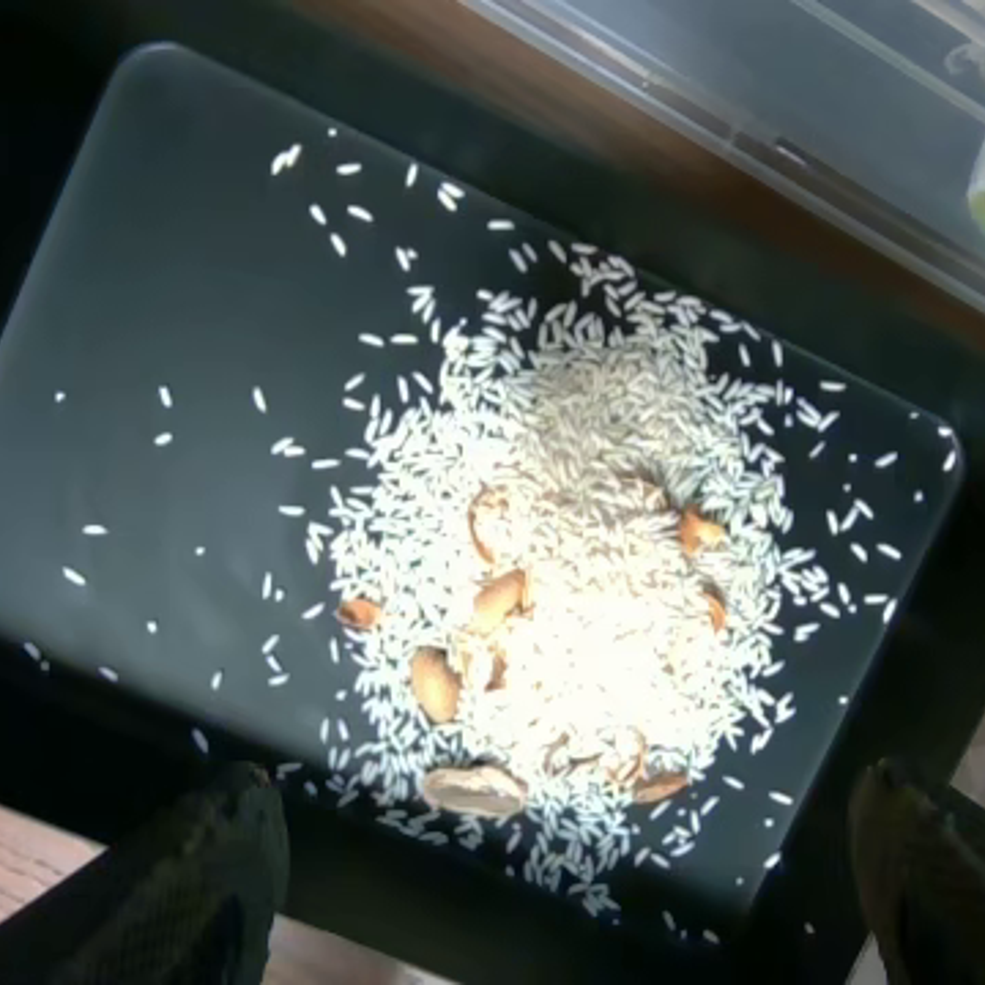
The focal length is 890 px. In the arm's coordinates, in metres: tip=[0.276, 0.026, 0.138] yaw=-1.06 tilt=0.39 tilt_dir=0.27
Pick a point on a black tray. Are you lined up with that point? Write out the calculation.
Black tray: at (77, 753)
Going straight down, the gripper lands at: (505, 581)
Error right in the picture ~ -0.108 m
Error up in the picture ~ -0.041 m
Picture right, in the arm's axes = (cos(yaw), sin(yaw)) = (cos(-1.06), sin(-1.06)) = (0.489, -0.872)
Picture up, in the arm's axes = (-sin(yaw), cos(yaw)) = (0.872, 0.489)
Move = error right * picture right + error up * picture up = -0.108 * (0.489, -0.872) + (-0.041) * (0.872, 0.489) = (-0.089, 0.074) m
Target = tip + move = (0.276, 0.026) + (-0.089, 0.074) = (0.187, 0.100) m
Length of the move = sqrt((-0.089)**2 + 0.074**2) = 0.116 m
Lined up (within 0.02 m)? 0.116 >= 0.02, so no
